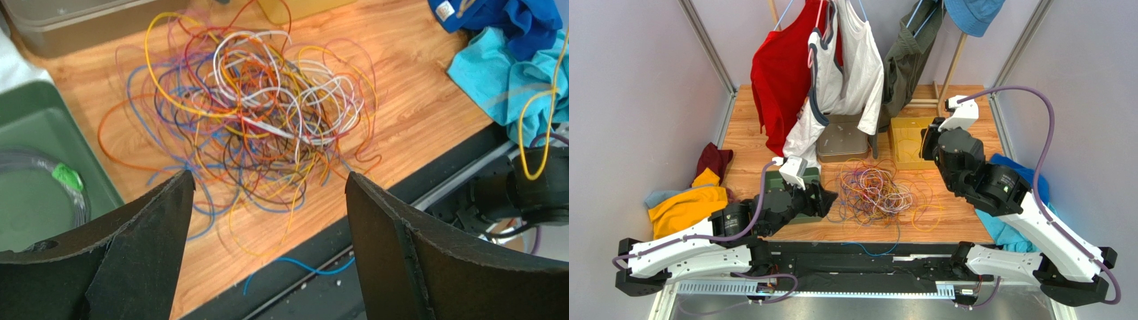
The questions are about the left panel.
approach-axis distance from fingertips to the green tray near 15,123: 0.142 meters
the green tray near 15,123 left or right of hand: Left
